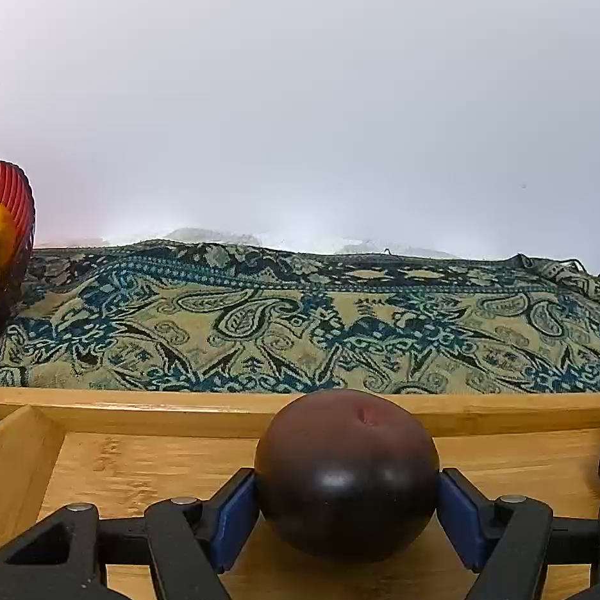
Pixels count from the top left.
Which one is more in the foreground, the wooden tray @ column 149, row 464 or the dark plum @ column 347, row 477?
dark plum

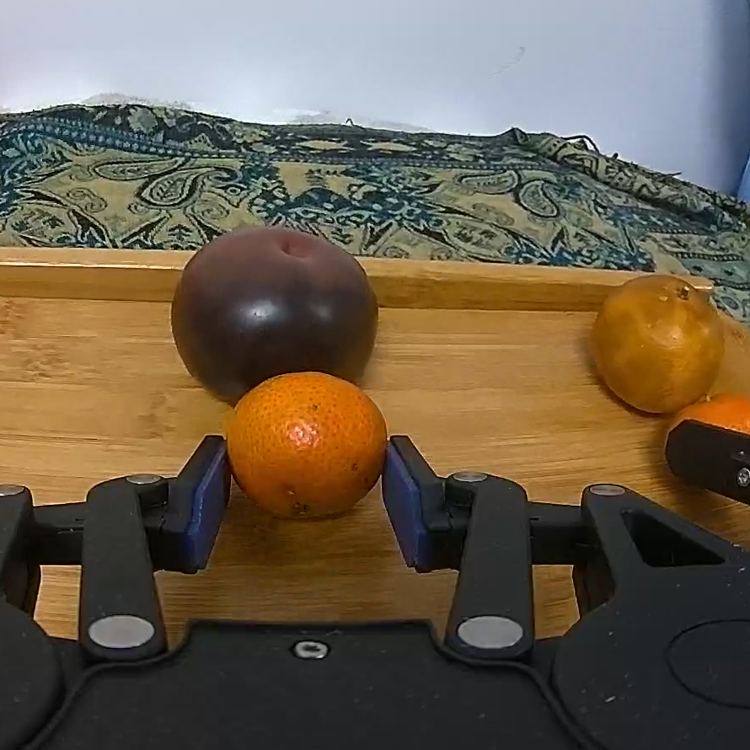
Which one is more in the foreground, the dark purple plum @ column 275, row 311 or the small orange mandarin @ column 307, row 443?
small orange mandarin

